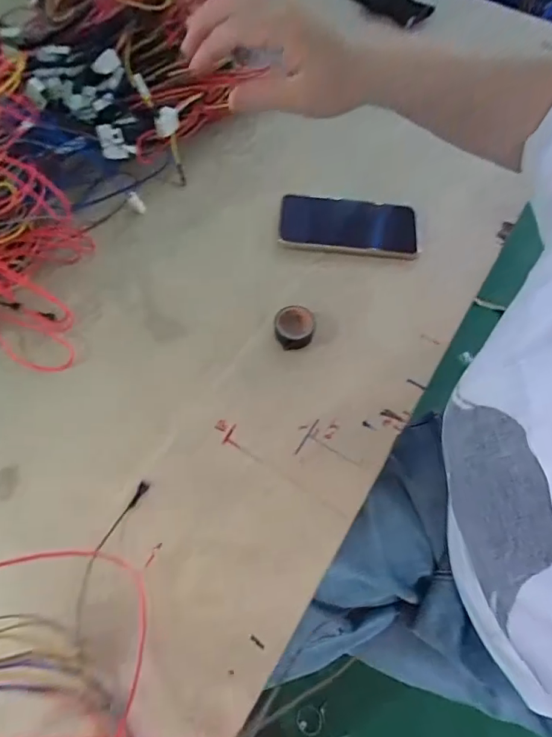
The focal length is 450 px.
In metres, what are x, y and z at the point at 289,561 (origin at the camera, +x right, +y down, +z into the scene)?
(0.011, 0.157, 0.367)

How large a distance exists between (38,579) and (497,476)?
12.94 inches

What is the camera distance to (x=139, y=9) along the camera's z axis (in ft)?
1.766

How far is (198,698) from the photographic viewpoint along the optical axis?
0.316 meters

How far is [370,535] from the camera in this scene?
18.29 inches

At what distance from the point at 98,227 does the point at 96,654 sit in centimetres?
42.2

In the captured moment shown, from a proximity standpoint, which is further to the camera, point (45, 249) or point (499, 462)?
point (45, 249)

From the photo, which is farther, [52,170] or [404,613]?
[52,170]

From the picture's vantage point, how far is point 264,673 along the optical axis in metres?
0.328

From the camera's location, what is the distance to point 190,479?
38.9 cm

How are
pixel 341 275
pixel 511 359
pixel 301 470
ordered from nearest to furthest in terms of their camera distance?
pixel 511 359
pixel 301 470
pixel 341 275

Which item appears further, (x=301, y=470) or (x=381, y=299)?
(x=381, y=299)

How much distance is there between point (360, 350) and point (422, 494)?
0.554 feet

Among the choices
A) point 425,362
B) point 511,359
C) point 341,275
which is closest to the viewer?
point 511,359

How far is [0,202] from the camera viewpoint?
0.444 meters

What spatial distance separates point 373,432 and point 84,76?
524 millimetres

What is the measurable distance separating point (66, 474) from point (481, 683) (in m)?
0.431

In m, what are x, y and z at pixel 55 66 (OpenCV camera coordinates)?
(-0.259, -0.354, 0.528)

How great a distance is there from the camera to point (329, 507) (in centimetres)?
38.5

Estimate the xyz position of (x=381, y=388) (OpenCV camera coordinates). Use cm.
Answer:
(10.3, 2.0, 44.2)

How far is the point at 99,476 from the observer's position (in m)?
0.391

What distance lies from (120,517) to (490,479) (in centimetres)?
28.3

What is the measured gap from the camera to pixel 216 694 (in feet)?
1.045
